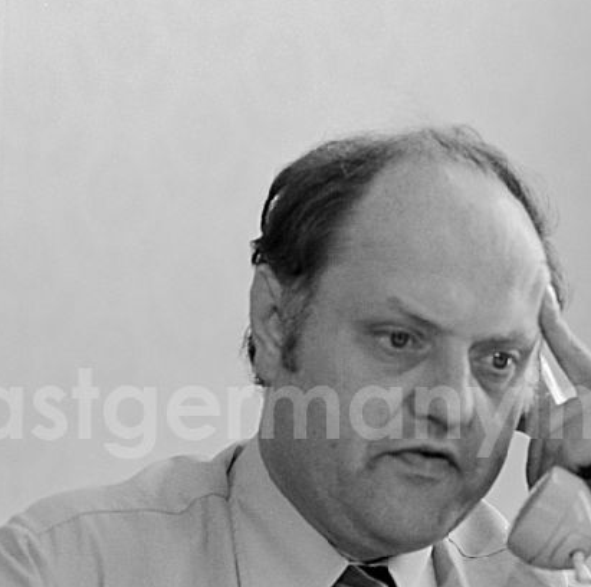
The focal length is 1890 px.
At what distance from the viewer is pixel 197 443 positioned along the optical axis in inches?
97.8

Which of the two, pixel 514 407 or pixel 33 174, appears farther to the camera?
pixel 33 174

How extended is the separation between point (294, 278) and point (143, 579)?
31cm

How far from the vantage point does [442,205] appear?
1586mm

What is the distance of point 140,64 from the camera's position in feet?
8.22

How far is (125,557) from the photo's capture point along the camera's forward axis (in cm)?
153

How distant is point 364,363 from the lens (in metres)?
1.57

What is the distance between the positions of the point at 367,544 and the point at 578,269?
1382 millimetres

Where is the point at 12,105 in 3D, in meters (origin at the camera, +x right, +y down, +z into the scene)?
(-0.35, -0.23, 2.40)

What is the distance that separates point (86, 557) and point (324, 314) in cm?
29

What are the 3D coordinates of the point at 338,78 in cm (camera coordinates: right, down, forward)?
(6, -30, 267)

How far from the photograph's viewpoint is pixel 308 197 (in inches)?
65.3

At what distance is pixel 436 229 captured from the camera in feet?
5.16

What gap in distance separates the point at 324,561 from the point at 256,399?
39.6 inches

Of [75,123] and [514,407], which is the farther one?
[75,123]

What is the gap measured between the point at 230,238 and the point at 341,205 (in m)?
0.93

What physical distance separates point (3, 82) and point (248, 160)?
1.17 feet

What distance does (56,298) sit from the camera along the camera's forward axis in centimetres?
240

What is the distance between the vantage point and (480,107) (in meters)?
2.81

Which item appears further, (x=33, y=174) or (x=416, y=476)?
(x=33, y=174)

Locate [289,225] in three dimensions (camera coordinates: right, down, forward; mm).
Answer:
(-5, -60, 1680)
